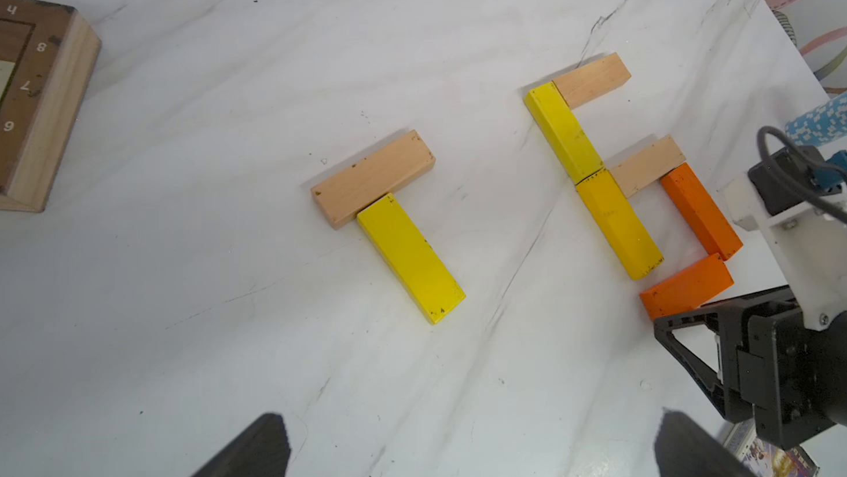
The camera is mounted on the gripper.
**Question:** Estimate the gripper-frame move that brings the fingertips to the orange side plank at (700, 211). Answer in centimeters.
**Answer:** You'd move 20.9cm to the right, 7.1cm down and 26.1cm forward.

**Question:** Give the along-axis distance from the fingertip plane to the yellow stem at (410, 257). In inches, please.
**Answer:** That'd be 6.6in.

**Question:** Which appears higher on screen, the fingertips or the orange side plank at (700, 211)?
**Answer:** The orange side plank at (700, 211) is higher in the photo.

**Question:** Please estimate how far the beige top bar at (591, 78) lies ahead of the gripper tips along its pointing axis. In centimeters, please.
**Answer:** 32.8cm from the fingertips.

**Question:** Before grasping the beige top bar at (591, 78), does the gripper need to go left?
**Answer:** nope

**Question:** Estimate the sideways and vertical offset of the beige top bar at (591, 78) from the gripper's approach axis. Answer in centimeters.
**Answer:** Aligning the claw with the beige top bar at (591, 78) in the gripper's own frame takes 11.3cm to the right and 2.9cm up.

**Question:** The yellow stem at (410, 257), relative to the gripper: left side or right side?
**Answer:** Left, as far as I can tell.

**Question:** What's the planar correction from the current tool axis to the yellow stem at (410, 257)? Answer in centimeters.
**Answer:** The in-plane displacement from the gripper axis to the yellow stem at (410, 257) amounts to 4.4cm to the left and 5.9cm down.

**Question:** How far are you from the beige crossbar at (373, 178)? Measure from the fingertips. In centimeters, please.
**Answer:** Distance is 21.5cm.

